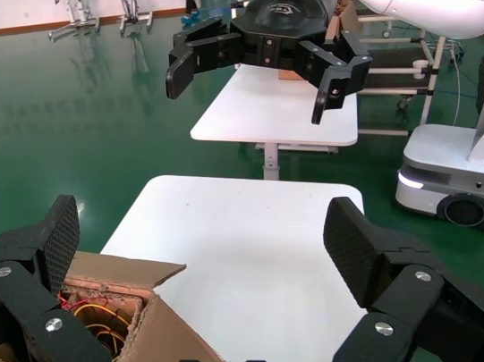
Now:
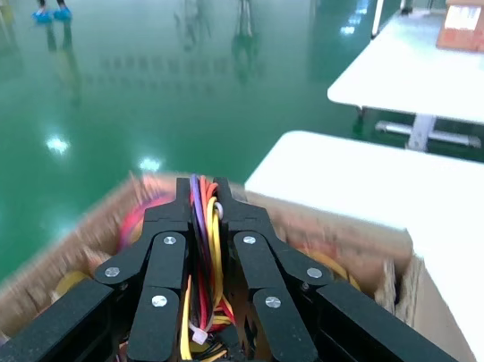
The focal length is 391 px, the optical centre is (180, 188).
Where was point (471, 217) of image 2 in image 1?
[288, 230]
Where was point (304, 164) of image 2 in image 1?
[165, 204]
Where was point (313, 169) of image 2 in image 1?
[172, 208]
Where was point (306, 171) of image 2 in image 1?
[165, 211]
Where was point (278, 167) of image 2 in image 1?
[143, 211]
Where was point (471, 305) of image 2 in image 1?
[278, 303]
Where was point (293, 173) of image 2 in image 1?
[155, 215]
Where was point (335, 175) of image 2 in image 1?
[189, 211]
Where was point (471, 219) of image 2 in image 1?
[287, 232]
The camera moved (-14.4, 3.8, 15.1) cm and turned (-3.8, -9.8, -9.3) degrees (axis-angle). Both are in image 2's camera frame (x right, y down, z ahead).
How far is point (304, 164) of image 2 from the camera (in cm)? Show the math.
Same point in image 1: (165, 204)
Lens distortion: small
Without the rotation = (165, 204) rotated by (3.8, 9.8, 9.3) degrees = (232, 181)
Disparity in x = 232 − 304 = -72 px
Pixels from centre = 232 − 180 = 52 px
Depth = (focal length × move right − pixels from centre × move ahead) / disparity = (391 × (-14.4) − 52 × 15.1) / (-72) = (-5630.4 − 785.2) / (-72) = -6415.6 / (-72) = 89.1 cm
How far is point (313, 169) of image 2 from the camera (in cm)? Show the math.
Same point in image 1: (172, 208)
Lens distortion: small
Without the rotation = (172, 208) rotated by (3.8, 9.8, 9.3) degrees = (238, 186)
Disparity in x = 238 − 313 = -75 px
Pixels from centre = 238 − 180 = 58 px
Depth = (focal length × move right − pixels from centre × move ahead) / disparity = (391 × (-14.4) − 58 × 15.1) / (-75) = (-5630.4 − 875.8) / (-75) = -6506.2 / (-75) = 86.7 cm
